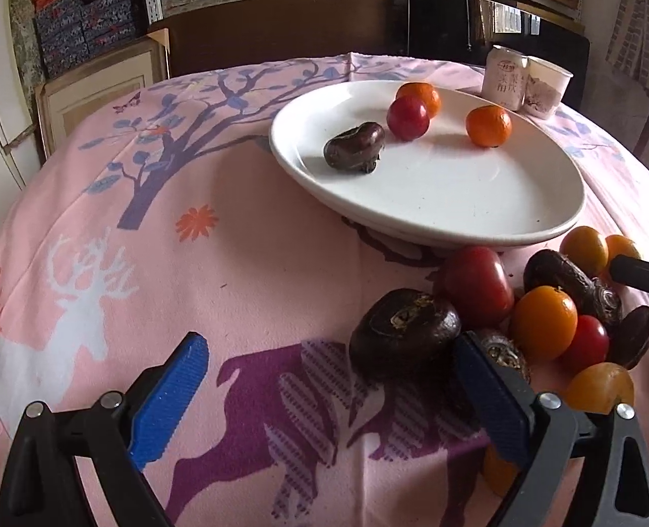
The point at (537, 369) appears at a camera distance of 124 mm.
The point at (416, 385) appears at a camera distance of 127 mm.
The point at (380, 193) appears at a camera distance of 200 mm.
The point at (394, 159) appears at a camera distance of 233 mm.
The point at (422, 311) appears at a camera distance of 118 mm.
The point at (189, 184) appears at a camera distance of 228 mm.
